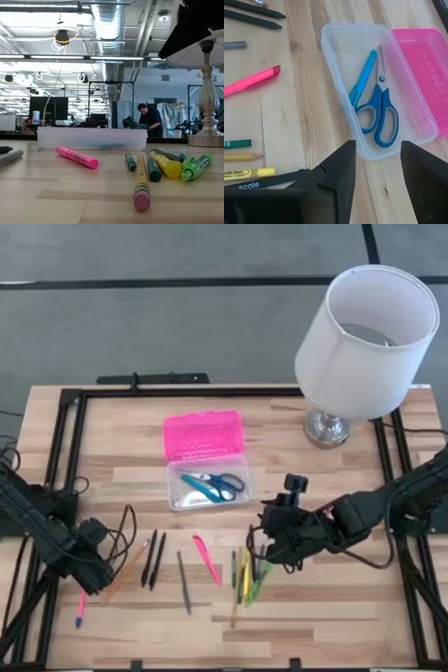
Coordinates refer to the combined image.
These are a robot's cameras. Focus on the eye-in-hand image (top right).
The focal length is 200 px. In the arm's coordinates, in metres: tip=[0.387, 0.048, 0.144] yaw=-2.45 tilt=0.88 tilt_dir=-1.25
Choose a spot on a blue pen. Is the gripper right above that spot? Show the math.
Blue pen: at (362, 77)
Spot straight below the gripper: (314, 180)
Gap right in the picture ≈ 0.057 m
Gap up in the picture ≈ 0.158 m
Picture right, in the arm's axes = (cos(yaw), sin(yaw)) = (cos(-2.45), sin(-2.45)) = (-0.770, -0.638)
Picture up, in the arm's axes = (-sin(yaw), cos(yaw)) = (0.638, -0.770)
Move = gap right × picture right + gap up × picture up = 0.057 × (-0.770, -0.638) + 0.158 × (0.638, -0.770) = (0.057, -0.158) m
Goal = tip + move = (0.387, 0.048) + (0.057, -0.158) = (0.444, -0.110) m
Distance to move = √(0.057² + (-0.158)²) = 0.168 m
Lined up (within 0.02 m)? 0.168 ≥ 0.02, so no
